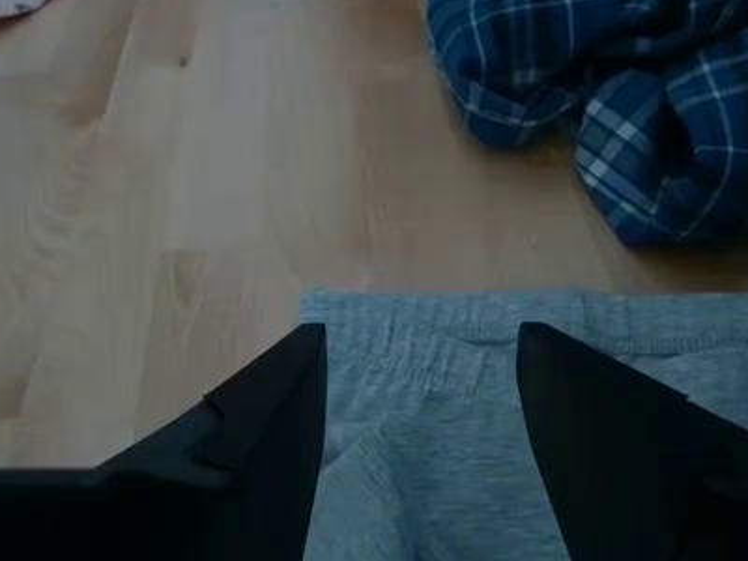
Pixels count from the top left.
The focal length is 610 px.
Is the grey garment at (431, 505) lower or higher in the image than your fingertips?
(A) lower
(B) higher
A
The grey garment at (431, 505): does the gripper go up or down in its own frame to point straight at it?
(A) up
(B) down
B
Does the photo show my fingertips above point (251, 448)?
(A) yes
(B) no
A
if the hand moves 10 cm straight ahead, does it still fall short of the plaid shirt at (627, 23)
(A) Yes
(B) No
A
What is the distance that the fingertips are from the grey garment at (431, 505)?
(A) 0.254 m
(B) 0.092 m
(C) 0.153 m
B
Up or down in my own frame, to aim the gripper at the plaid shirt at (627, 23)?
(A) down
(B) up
B
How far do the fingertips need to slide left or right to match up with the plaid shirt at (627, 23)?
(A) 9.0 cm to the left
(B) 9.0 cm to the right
B
